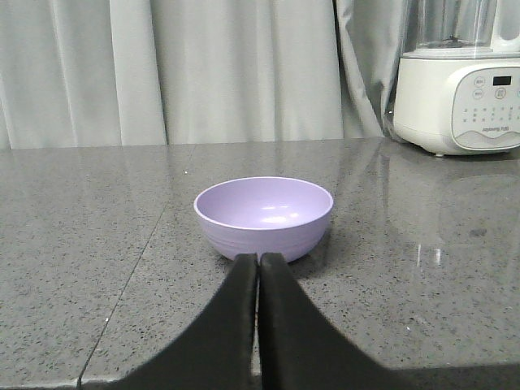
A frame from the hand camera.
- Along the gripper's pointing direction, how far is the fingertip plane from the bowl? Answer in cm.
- 29.8 centimetres.
